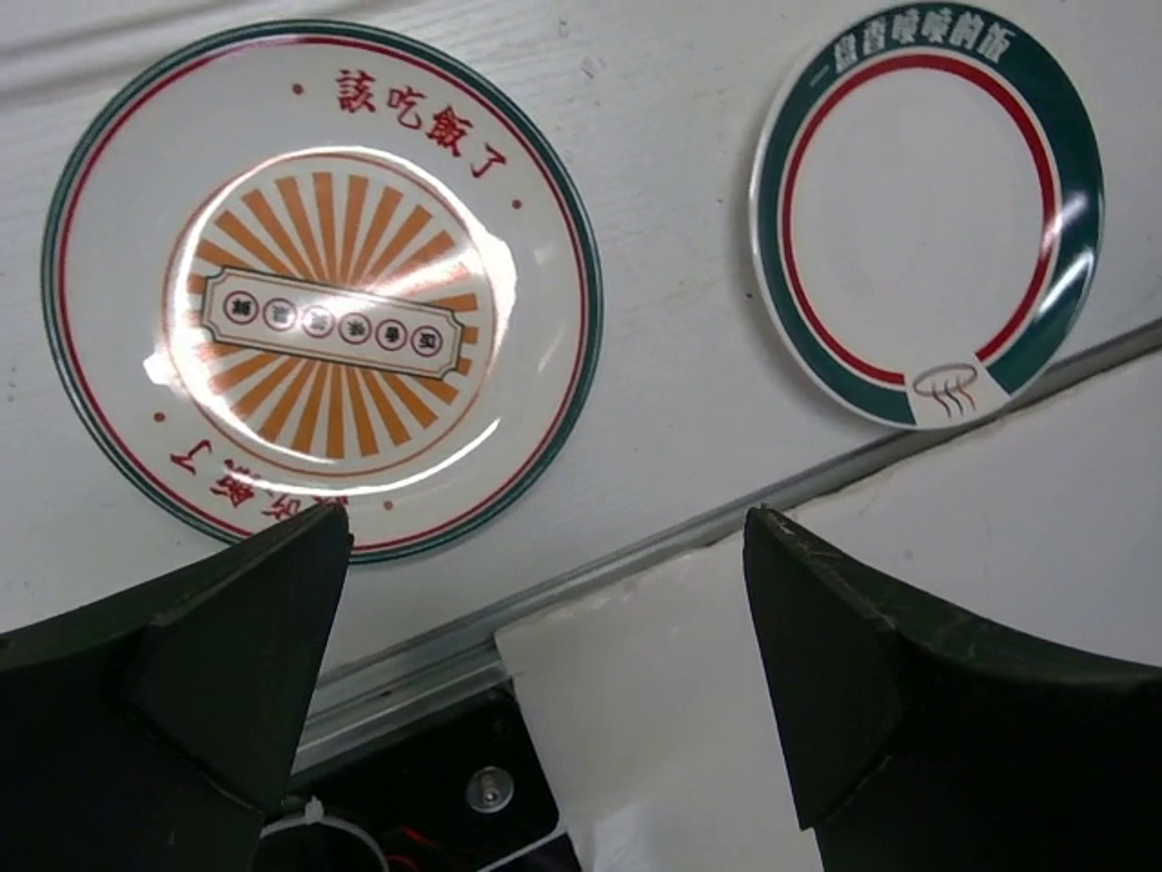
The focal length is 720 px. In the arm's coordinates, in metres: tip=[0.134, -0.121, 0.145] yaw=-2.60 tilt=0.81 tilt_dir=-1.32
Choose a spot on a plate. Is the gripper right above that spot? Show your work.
Plate: at (320, 264)
Going straight down, the gripper lands at: (459, 451)
Error right in the picture ≈ -0.046 m
Error up in the picture ≈ 0.066 m
Picture right, in the arm's axes = (cos(yaw), sin(yaw)) = (cos(-2.60), sin(-2.60)) = (-0.857, -0.516)
Picture up, in the arm's axes = (-sin(yaw), cos(yaw)) = (0.516, -0.857)
Move = error right × picture right + error up × picture up = -0.046 × (-0.857, -0.516) + 0.066 × (0.516, -0.857) = (0.073, -0.033) m
Goal = tip + move = (0.134, -0.121) + (0.073, -0.033) = (0.207, -0.154) m
Distance to move = √(0.073² + (-0.033)²) = 0.080 m
Lined up (within 0.02 m)? 0.080 ≥ 0.02, so no
